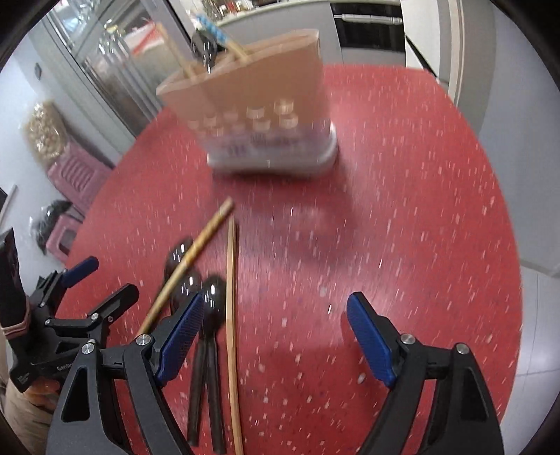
The spot at (248, 174) sits 23.8 cm from the camera.
The distance of the spot at (244, 281) from the spot at (442, 150) is about 25.8 cm.
Of the spot at (281, 333) and the spot at (442, 150), the one sitting further away is the spot at (442, 150).
The spot at (266, 162) sits 21.3 cm from the camera.
